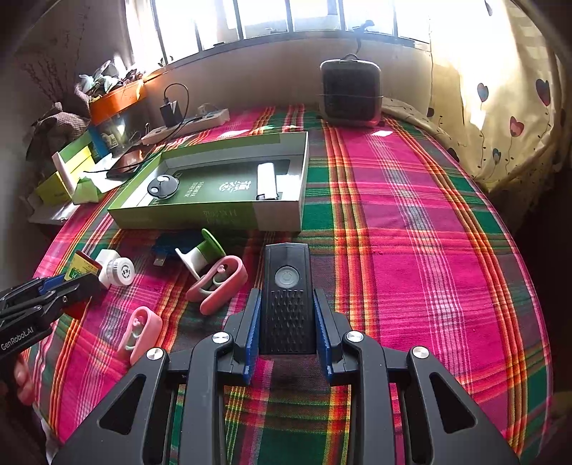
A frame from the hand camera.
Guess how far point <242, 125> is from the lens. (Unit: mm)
about 432 mm
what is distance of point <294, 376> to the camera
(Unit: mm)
about 114 mm
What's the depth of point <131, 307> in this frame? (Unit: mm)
about 157 mm
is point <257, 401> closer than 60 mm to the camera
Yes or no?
no
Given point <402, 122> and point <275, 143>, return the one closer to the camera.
point <275, 143>
